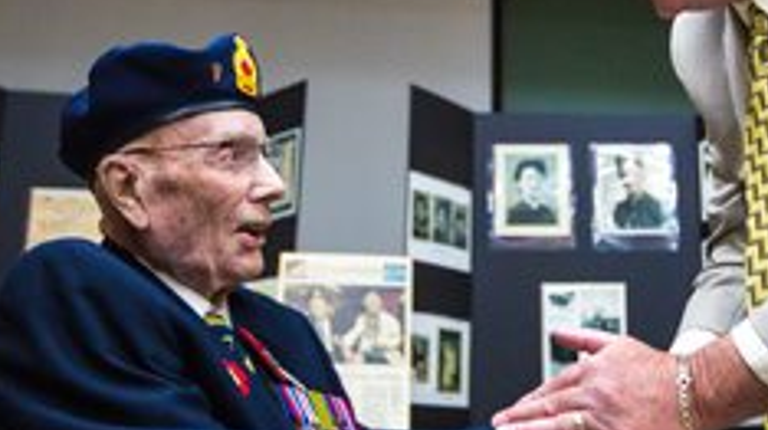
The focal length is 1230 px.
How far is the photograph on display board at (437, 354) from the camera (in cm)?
289.6
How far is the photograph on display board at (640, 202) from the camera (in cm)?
293.9
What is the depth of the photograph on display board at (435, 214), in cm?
293.0
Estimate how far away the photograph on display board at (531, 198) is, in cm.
293.6
